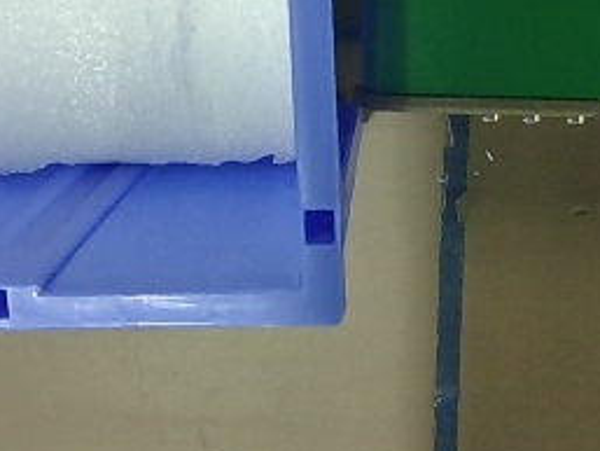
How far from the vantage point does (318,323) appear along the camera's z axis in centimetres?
31.1

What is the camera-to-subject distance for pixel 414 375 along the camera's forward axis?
1.532 ft

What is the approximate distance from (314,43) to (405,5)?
0.073 m

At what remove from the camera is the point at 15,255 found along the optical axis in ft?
1.117

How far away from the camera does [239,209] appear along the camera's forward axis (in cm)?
37.2

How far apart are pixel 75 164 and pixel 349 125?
0.118 metres

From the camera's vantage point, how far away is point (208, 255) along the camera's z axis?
0.337m

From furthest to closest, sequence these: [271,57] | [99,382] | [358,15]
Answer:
1. [99,382]
2. [271,57]
3. [358,15]

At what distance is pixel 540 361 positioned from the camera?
0.459 meters

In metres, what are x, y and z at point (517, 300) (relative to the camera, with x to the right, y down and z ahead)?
(0.090, 0.031, 0.452)

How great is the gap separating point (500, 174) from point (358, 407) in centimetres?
12.0

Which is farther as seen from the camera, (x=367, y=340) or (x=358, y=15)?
(x=367, y=340)

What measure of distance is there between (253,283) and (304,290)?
0.016 meters

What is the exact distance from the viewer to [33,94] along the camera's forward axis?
407mm

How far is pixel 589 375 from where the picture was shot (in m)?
0.459

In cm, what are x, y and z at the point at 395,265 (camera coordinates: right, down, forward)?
(4.0, 1.6, 45.2)

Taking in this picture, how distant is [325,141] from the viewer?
29.5cm

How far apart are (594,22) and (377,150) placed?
120 mm

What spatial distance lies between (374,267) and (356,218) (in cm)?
2.3

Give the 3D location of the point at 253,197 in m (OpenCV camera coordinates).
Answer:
(-0.016, -0.010, 0.383)

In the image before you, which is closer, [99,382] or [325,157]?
[325,157]

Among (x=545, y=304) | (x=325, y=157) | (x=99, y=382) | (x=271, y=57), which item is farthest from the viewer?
(x=99, y=382)

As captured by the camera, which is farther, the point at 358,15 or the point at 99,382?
the point at 99,382
